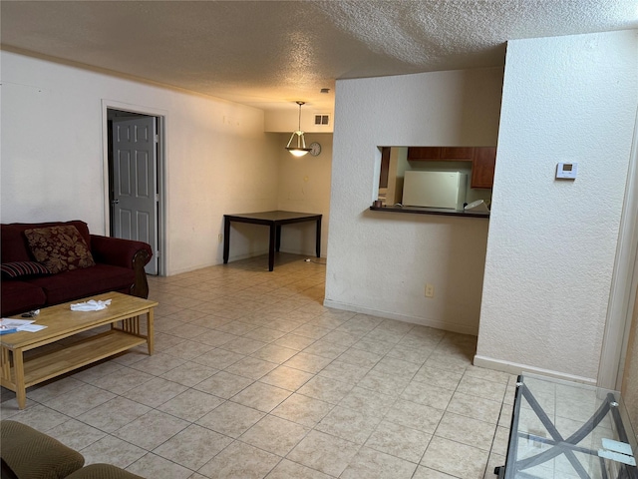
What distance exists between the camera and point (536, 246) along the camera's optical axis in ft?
9.30

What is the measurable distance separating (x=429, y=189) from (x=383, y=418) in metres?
3.11

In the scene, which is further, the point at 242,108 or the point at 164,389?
the point at 242,108

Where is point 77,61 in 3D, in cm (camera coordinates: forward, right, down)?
(386, -220, -162)

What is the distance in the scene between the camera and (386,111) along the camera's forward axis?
380 cm

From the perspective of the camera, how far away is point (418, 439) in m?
2.15

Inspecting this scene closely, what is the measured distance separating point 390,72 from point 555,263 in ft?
6.69

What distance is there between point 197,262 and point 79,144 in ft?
6.96

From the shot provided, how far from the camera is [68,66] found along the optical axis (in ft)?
12.7

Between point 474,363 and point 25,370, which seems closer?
point 25,370

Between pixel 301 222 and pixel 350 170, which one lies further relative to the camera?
pixel 301 222

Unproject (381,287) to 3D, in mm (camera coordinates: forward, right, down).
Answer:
(4039, 594, 461)

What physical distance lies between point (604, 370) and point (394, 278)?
174 cm

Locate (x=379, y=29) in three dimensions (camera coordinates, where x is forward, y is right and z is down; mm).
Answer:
(2631, 375, -1303)

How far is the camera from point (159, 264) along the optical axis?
5.21 m

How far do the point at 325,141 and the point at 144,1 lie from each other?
172 inches

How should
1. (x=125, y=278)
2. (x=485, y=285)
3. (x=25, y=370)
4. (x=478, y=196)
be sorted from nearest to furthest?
(x=25, y=370), (x=485, y=285), (x=125, y=278), (x=478, y=196)

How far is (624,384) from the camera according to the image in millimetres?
2605

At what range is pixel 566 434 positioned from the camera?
1.70 meters

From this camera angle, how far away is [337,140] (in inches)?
160

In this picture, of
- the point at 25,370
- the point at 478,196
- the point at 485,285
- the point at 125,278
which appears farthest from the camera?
the point at 478,196

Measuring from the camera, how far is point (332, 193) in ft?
13.6

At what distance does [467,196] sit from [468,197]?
0.10ft
